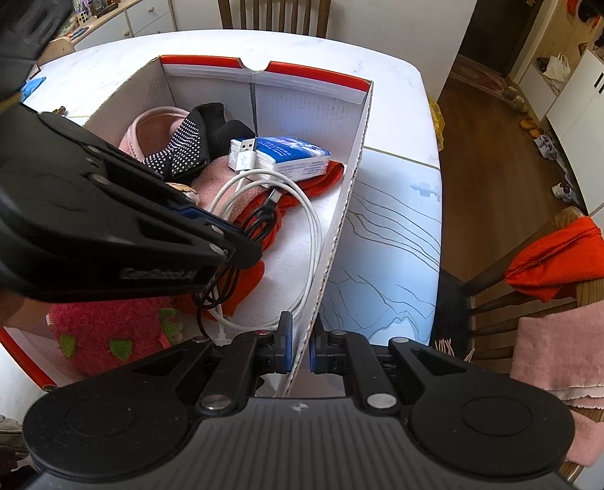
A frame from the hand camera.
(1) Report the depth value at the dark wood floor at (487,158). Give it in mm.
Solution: About 1309 millimetres.
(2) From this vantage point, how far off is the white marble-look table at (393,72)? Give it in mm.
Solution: About 374 millimetres.
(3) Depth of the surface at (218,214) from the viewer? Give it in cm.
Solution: About 18.1 centimetres.
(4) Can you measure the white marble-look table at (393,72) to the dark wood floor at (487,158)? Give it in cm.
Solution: About 134.3 centimetres.
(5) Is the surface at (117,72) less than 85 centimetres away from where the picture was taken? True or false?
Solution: True.
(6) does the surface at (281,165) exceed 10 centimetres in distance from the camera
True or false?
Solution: True.
